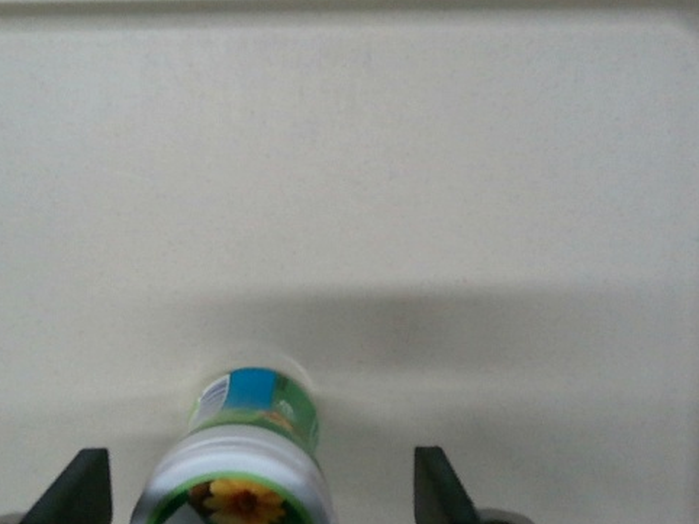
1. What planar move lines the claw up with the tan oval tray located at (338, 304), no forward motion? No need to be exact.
I can't see the tan oval tray here.
